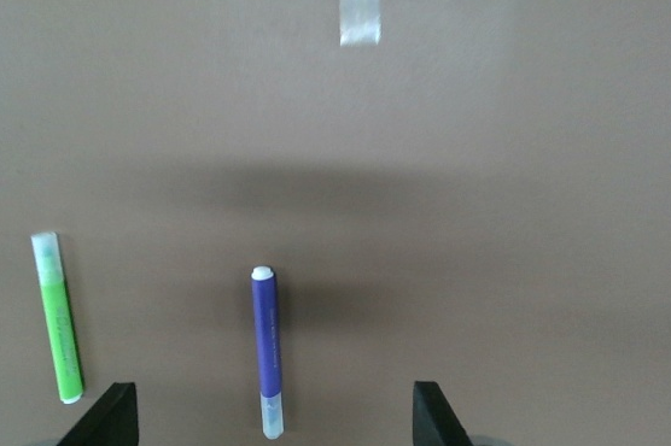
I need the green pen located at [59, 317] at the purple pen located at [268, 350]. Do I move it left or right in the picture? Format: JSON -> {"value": "right"}
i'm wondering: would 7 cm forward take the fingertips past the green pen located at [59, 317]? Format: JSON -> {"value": false}
